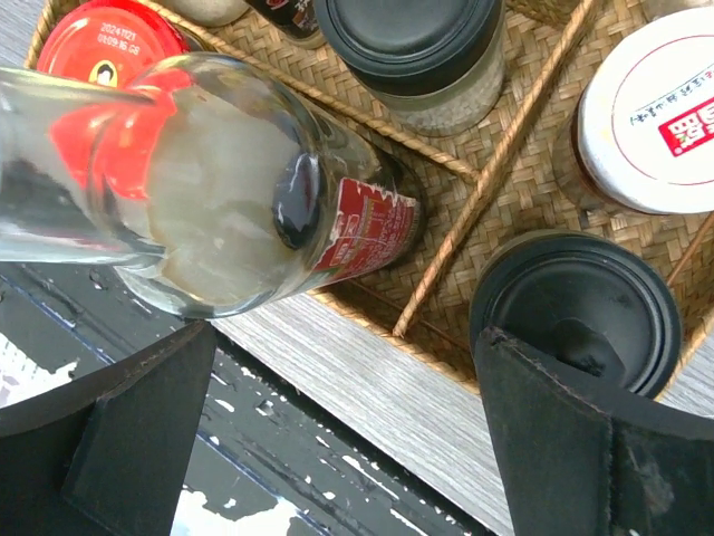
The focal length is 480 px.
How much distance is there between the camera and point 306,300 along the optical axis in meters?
0.30

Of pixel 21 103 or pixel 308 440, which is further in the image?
pixel 308 440

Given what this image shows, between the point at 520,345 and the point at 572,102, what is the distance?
0.17 metres

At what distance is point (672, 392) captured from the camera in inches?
9.59

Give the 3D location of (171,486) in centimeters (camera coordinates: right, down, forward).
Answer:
(-4.5, 5.3, 11.4)

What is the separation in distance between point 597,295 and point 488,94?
11.5 cm

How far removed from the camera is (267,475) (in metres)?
0.32

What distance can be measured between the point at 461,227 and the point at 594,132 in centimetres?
6.4

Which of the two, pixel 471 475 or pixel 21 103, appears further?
pixel 471 475

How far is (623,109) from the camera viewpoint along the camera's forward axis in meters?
0.15

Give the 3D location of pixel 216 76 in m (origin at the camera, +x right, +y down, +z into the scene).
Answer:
(-0.032, -0.043, 0.109)

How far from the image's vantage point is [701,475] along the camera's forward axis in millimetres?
54

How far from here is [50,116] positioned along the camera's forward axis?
6.7 centimetres

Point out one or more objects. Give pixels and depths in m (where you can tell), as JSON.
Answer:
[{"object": "clear bottle", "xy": [206, 189]}, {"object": "red-lid jar", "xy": [106, 45], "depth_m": 0.157}, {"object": "black-capped shaker", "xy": [413, 45], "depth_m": 0.156}, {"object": "white-lid jar", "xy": [703, 106], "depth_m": 0.146}, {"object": "black lid", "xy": [575, 313], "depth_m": 0.145}]

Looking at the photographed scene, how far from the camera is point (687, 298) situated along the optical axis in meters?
0.22

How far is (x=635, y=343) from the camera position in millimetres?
143

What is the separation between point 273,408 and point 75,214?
25.8 cm
